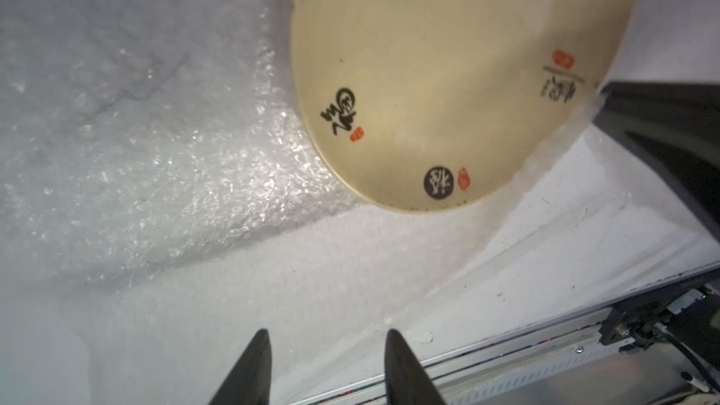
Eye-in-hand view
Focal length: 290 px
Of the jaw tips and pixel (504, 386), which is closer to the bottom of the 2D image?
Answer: Pixel (504, 386) is nearer the bottom of the 2D image than the jaw tips.
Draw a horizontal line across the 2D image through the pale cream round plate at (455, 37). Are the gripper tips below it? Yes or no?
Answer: Yes.
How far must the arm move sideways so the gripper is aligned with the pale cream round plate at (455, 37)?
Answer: That's 0.054 m right.
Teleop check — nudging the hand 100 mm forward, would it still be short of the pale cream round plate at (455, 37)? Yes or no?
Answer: No.
